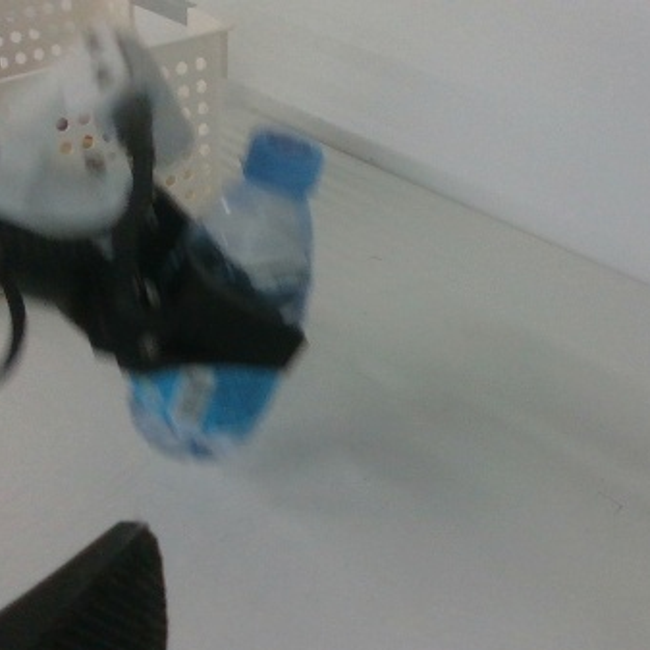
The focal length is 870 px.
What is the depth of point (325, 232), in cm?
67.9
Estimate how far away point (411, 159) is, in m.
0.741
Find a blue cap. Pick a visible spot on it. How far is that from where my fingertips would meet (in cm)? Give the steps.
Where the fingertips would meet: pixel (422, 587), depth ≈ 11.9 cm
Blue cap: pixel (286, 155), depth ≈ 34.1 cm
Forward = object depth − fingertip depth = 34.1 − 11.9 = 22.2 cm
Right of the fingertips ≈ -4.0 cm
Down from the fingertips ≈ -10.9 cm
Total distance = √(forward² + right² + down²) = √(22.2² + (-4.0)² + (-10.9)²) = 25.1 cm
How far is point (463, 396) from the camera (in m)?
0.523
